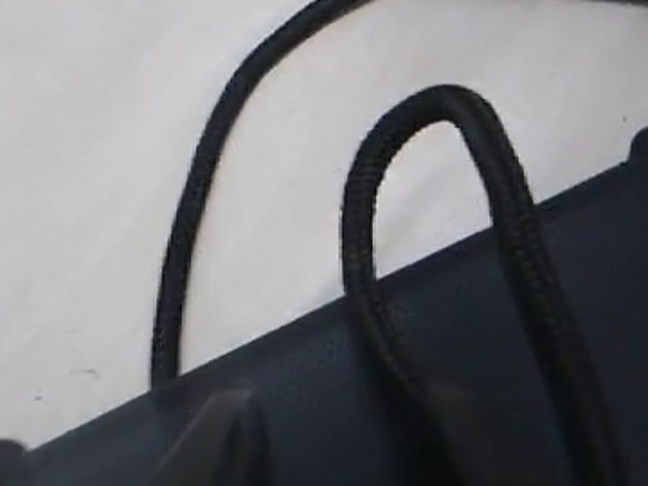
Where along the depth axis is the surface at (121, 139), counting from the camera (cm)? 26.4 centimetres
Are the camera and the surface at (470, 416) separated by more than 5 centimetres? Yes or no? Yes
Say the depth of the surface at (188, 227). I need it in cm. 25.0 centimetres
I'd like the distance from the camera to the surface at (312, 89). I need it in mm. 273 millimetres
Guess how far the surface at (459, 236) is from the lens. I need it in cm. 25.3 centimetres
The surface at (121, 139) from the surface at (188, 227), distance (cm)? 3.7 centimetres
